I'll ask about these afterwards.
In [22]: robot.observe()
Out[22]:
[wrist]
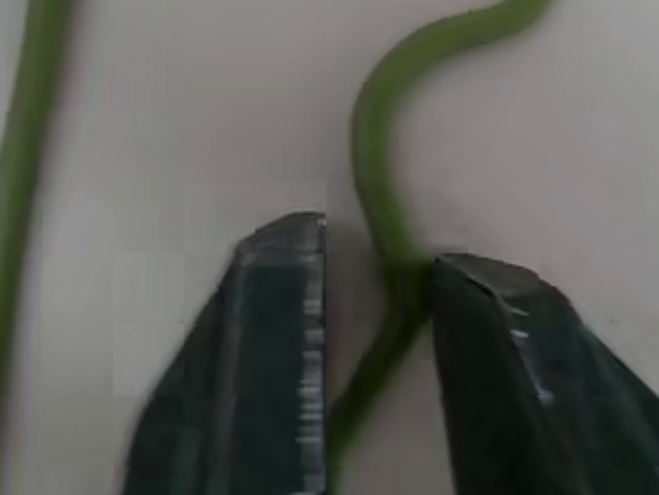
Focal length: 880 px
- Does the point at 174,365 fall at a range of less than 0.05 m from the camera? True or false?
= False
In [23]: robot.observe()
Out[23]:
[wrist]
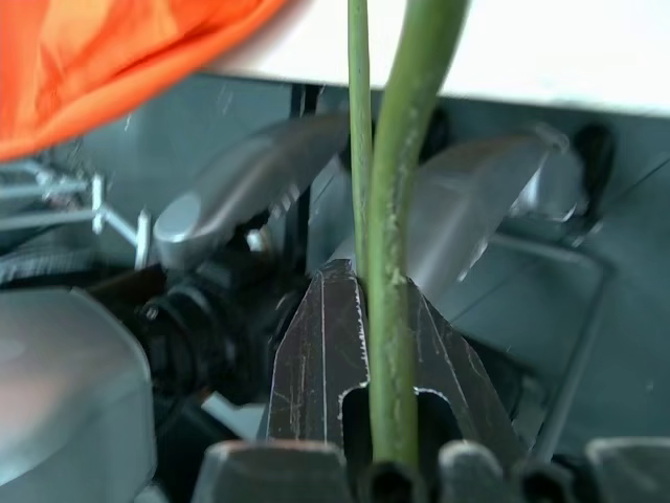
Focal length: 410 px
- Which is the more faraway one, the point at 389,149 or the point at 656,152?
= point at 656,152
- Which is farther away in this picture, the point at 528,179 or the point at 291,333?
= point at 528,179
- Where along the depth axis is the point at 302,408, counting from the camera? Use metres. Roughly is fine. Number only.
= 0.06
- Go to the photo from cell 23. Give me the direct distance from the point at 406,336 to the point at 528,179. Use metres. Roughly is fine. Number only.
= 0.39
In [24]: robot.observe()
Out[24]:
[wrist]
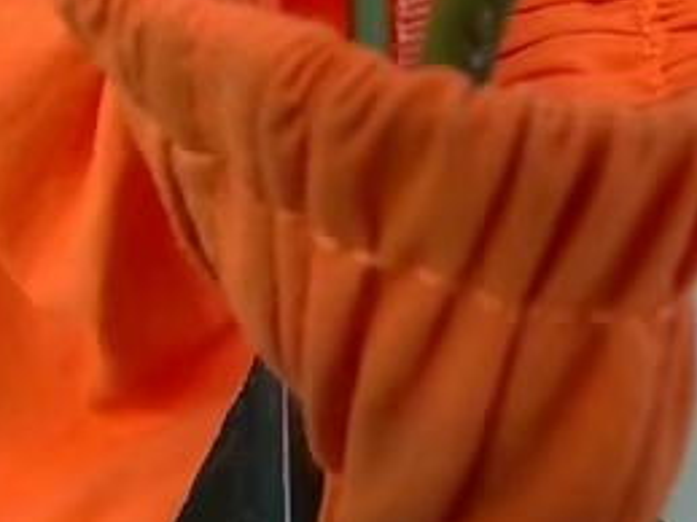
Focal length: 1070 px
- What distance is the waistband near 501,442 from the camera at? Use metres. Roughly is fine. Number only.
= 0.06
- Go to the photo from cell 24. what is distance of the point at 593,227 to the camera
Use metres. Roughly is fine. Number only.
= 0.06
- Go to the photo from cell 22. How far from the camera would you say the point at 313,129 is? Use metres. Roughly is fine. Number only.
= 0.11
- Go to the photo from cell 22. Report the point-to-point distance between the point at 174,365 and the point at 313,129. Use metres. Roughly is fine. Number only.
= 0.05
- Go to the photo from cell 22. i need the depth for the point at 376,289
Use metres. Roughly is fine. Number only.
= 0.11
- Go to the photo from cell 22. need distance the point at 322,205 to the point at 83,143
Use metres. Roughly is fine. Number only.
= 0.03
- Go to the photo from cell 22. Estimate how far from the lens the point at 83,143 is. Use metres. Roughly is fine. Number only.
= 0.11
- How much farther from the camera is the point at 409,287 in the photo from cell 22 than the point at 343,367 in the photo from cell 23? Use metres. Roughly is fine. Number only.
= 0.05
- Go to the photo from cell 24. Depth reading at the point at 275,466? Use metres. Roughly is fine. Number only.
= 0.07
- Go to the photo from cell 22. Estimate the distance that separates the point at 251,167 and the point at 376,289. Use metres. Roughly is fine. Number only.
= 0.02
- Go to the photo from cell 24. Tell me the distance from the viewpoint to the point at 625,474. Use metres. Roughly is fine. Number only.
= 0.06
